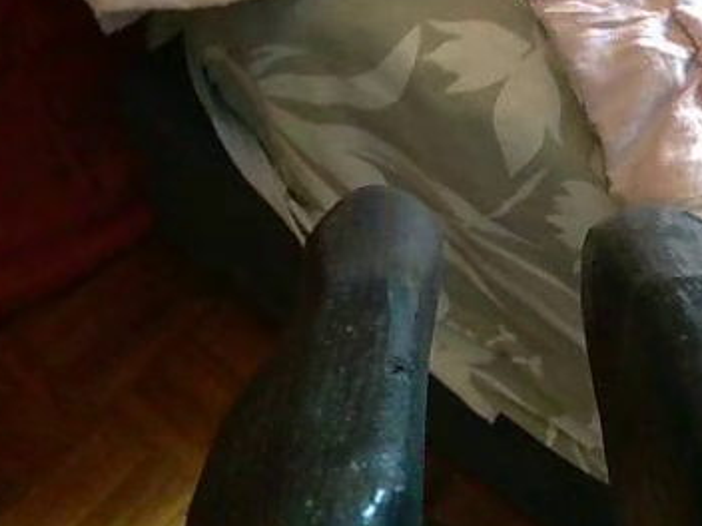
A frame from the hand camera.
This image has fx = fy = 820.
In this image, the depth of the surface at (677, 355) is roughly 6.6 centimeters.
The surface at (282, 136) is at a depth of 43.6 centimeters.
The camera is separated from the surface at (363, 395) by 6.3 centimeters.
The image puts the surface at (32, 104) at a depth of 59.2 centimeters.
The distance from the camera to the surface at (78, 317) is 73.0 centimeters.
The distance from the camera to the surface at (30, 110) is 59.3 centimeters.
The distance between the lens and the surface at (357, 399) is 6.3 centimeters.
